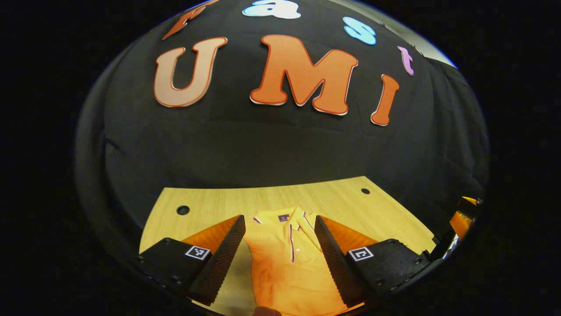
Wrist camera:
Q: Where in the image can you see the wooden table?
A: (342, 200)
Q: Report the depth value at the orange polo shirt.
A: 27.8 cm
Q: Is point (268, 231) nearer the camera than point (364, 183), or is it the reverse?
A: Point (268, 231)
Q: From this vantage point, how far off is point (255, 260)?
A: 28.3 cm
